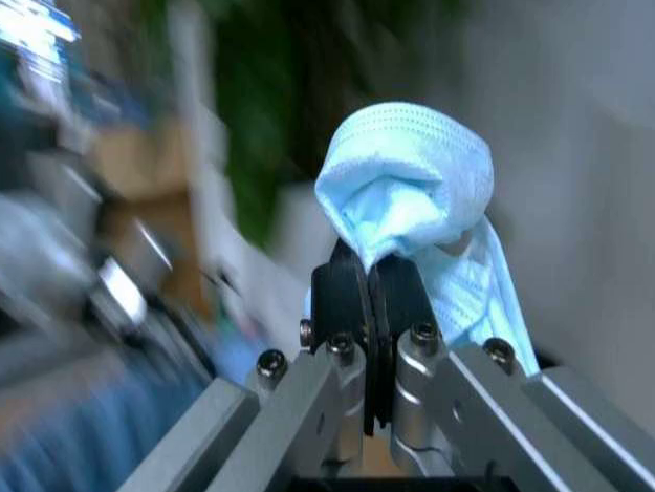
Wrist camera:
Question: Give me the depth of point (291, 150). I need it in centimetres. Answer in a sentence.
Answer: I'd estimate 55.6 cm.

Question: Give me the depth of point (74, 304). I need it in centimetres. Answer in a sentence.
Answer: I'd estimate 40.1 cm.

Question: Give me the depth of point (201, 259). I need it in centimetres. Answer in a sentence.
Answer: I'd estimate 124.6 cm.

Question: Give me the depth of point (140, 329). I need it in centimetres. Answer in a sentence.
Answer: I'd estimate 41.5 cm.

Question: Give me the depth of point (174, 157). I need it in centimetres. Answer in a sentence.
Answer: I'd estimate 112.5 cm.

Question: Give me the depth of point (151, 316). I need it in centimetres. Answer in a sentence.
Answer: I'd estimate 41.9 cm.

Question: Find the real distance, not the image one, between point (174, 157) and point (140, 329). I need it in centimetres. Tell me briefly.
Answer: Around 81.9 cm, point to point.

Question: I'd like to know the distance between point (151, 316) and point (74, 304). I need it in centimetres. Answer in a sentence.
Answer: The distance is about 8.8 cm.

